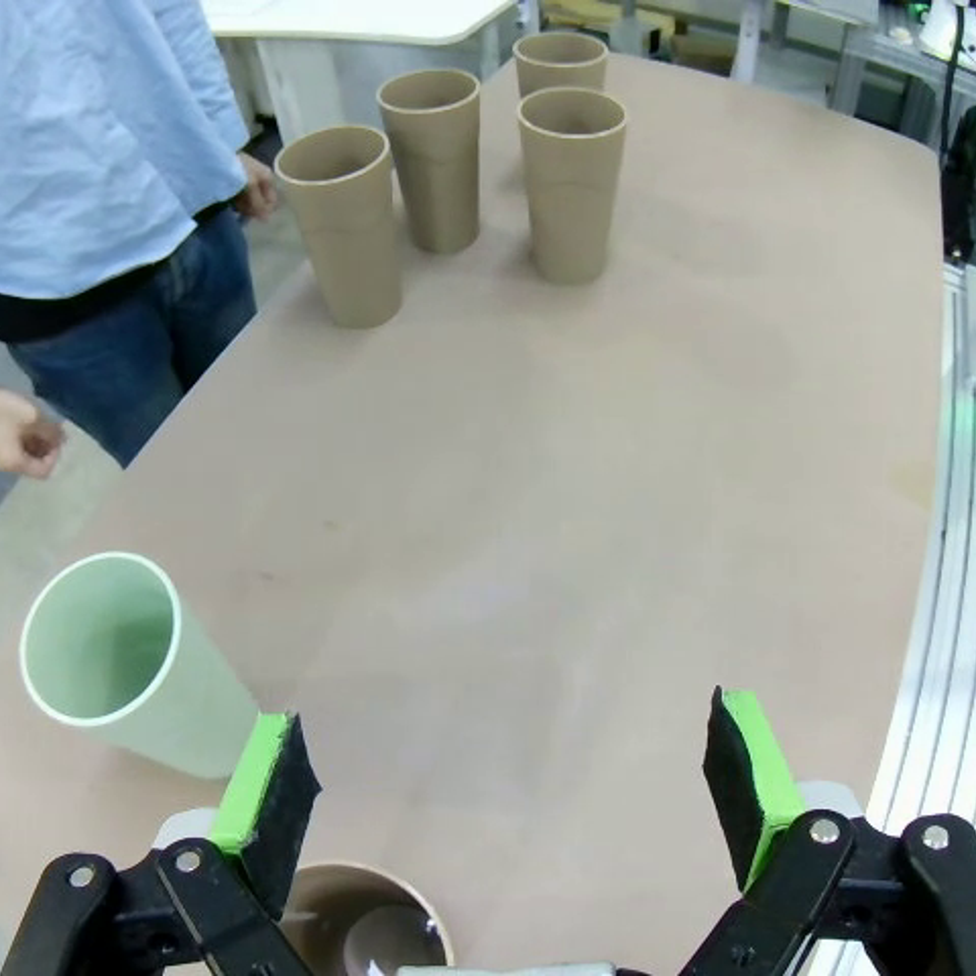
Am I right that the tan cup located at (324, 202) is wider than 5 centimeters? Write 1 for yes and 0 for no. 1
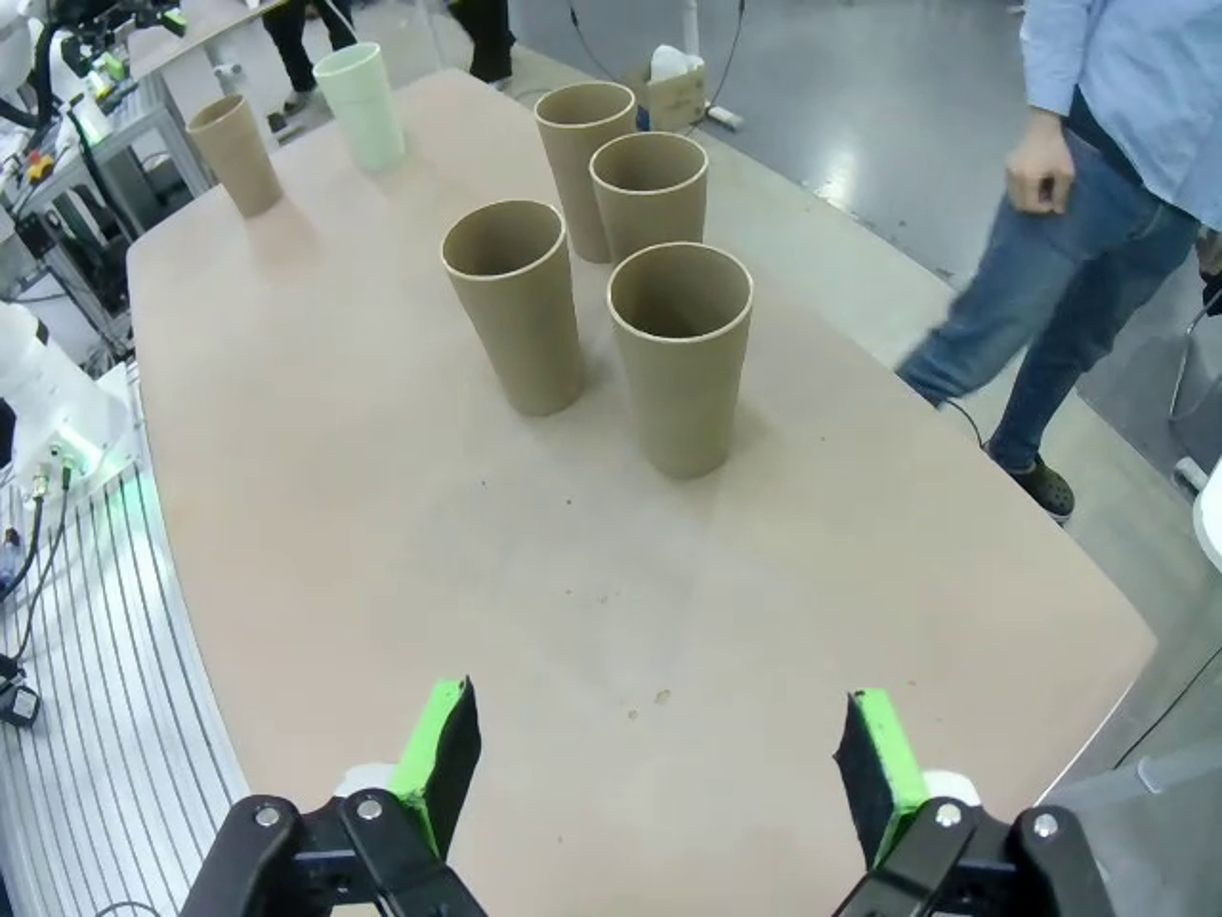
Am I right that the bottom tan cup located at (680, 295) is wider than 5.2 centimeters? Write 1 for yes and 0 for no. 1
